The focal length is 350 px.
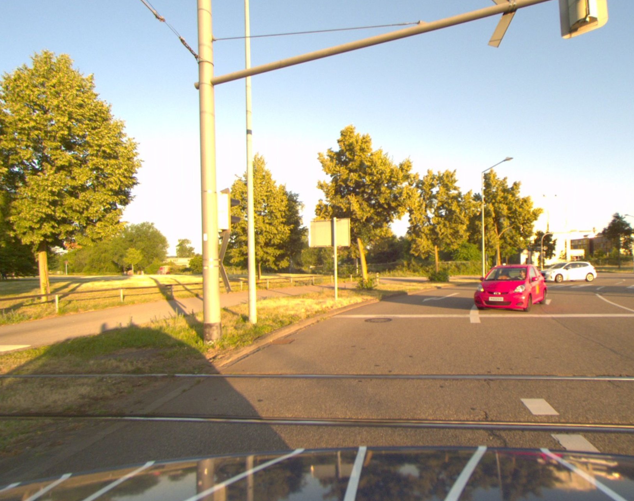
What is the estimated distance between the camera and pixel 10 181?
14.9m

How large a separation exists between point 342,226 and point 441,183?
669 inches

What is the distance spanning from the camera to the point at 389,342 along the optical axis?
296 inches

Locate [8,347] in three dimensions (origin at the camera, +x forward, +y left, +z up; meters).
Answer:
(8.99, 6.89, -2.24)

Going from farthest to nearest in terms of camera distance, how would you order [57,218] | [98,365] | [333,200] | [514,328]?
[333,200] → [57,218] → [514,328] → [98,365]

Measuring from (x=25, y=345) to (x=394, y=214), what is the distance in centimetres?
1639

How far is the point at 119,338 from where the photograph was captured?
30.0ft

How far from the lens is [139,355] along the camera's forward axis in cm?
742

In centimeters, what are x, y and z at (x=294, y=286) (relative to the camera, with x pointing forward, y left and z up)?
(2525, 140, -254)

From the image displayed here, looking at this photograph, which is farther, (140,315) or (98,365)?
(140,315)

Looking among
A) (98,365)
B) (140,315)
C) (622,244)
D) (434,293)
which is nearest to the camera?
(98,365)

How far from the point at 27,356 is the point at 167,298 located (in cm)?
917

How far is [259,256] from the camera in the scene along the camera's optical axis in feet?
77.7

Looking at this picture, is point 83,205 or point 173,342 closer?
point 173,342

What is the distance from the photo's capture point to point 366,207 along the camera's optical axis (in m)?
18.8

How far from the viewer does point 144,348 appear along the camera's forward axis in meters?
7.72

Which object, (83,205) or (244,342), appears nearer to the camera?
(244,342)

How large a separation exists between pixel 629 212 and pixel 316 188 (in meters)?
68.0

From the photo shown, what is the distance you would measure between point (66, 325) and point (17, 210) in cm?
513

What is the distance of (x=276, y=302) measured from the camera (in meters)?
15.9

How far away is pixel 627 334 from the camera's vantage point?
6738mm

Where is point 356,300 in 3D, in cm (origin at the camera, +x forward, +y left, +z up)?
(1491, -179, -214)

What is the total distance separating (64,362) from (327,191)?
14.7 m
